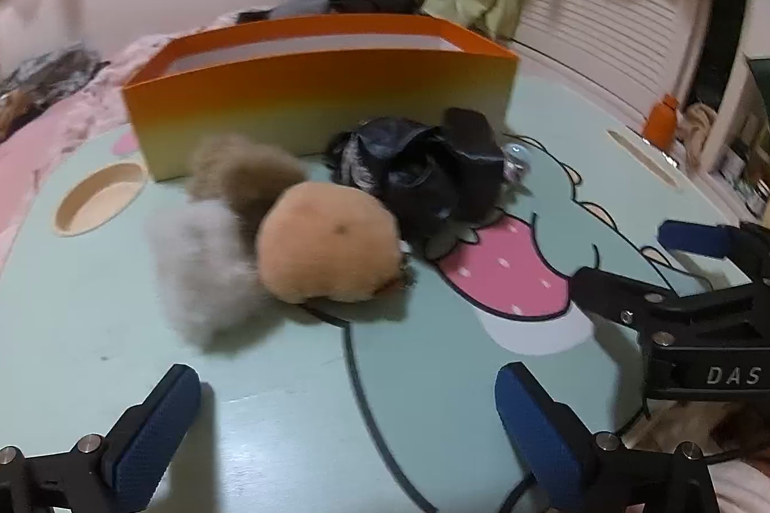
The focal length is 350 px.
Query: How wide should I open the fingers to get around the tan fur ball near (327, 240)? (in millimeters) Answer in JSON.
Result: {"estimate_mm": 52}
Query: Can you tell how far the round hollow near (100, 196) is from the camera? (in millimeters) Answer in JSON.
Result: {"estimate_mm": 202}
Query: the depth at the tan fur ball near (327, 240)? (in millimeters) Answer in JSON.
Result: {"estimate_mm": 121}
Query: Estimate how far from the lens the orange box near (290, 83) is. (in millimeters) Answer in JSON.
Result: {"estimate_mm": 165}
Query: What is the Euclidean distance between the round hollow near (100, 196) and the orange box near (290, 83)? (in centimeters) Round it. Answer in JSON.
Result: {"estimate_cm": 16}
